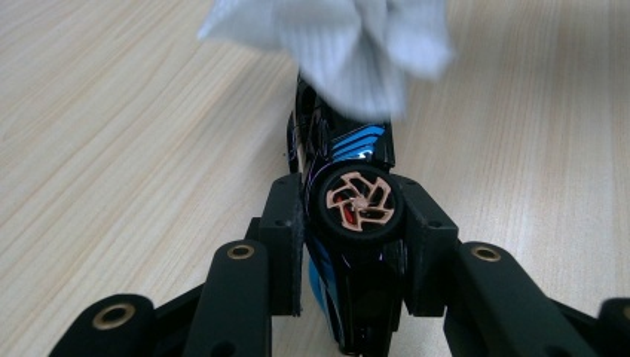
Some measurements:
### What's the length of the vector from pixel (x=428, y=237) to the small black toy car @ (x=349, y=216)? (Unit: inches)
Looks like 0.8 inches.

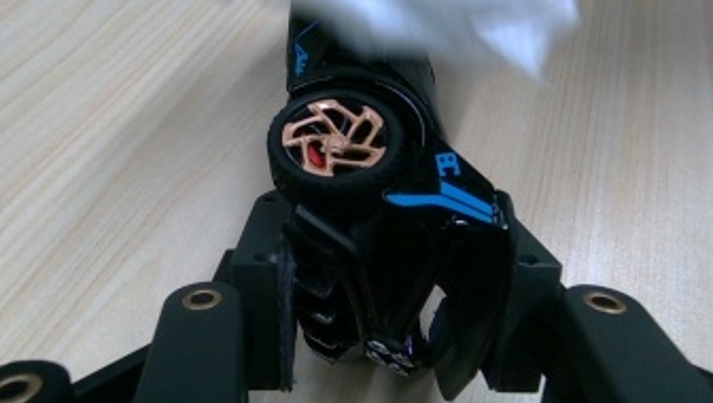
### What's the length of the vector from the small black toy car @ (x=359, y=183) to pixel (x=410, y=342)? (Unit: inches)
Looks like 1.2 inches.

